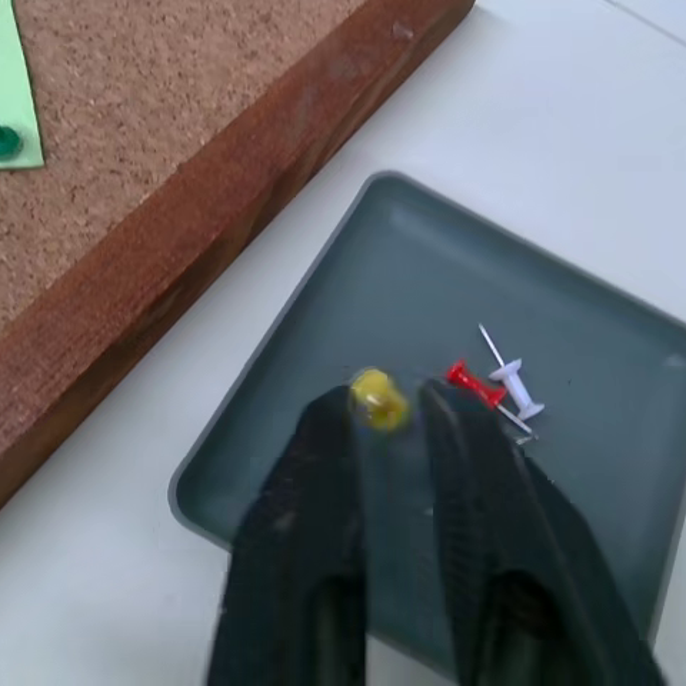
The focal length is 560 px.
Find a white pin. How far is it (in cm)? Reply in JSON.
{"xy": [508, 375], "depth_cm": 12.9}
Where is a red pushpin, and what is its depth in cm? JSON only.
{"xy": [460, 372], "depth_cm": 12.7}
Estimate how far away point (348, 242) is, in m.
0.132
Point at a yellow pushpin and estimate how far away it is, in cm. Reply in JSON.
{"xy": [378, 403], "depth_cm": 10.5}
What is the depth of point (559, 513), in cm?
6.5
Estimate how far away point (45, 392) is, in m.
0.100
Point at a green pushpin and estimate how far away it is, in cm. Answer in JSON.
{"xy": [0, 142], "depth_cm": 11.7}
